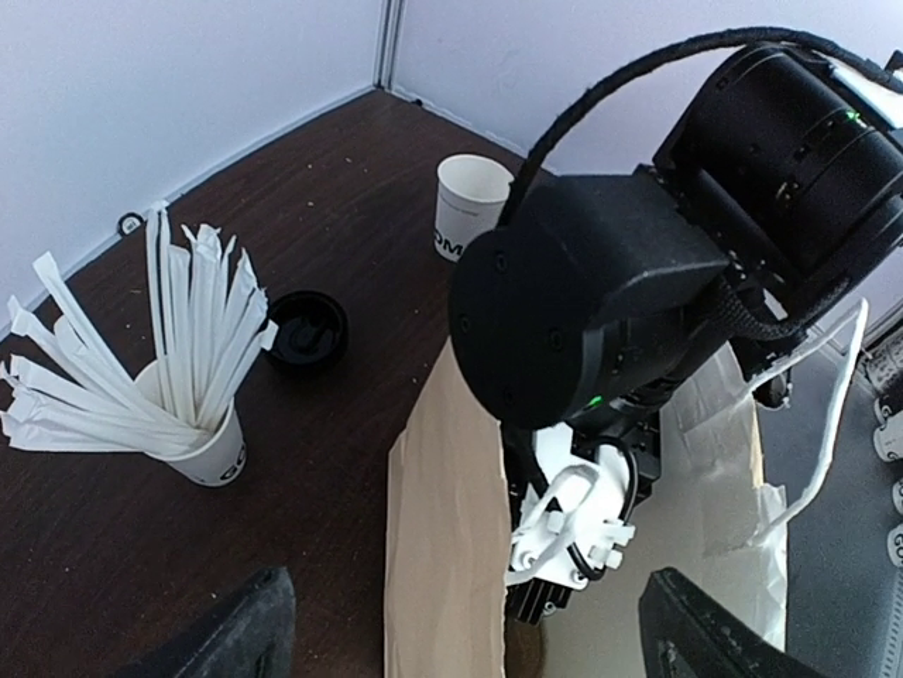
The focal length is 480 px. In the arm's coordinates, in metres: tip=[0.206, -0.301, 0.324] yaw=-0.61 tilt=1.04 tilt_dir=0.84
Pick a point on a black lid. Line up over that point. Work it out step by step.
Black lid: pixel (312, 338)
Where the gripper would land: (393, 629)
Gap right in the image ≈ -0.102 m
Gap up in the image ≈ 0.263 m
Image right, in the arm's axes = (cos(yaw), sin(yaw)) = (cos(-0.61), sin(-0.61)) = (0.820, -0.573)
Image up, in the arm's axes = (-sin(yaw), cos(yaw)) = (0.573, 0.820)
Move = gap right × image right + gap up × image up = -0.102 × (0.820, -0.573) + 0.263 × (0.573, 0.820) = (0.067, 0.274) m
New position = tip + move = (0.206, -0.301) + (0.067, 0.274) = (0.273, -0.027) m
Distance to move = √(0.067² + 0.274²) = 0.282 m
Lined up before the move (within 0.02 m)? 0.282 ≥ 0.02, so no
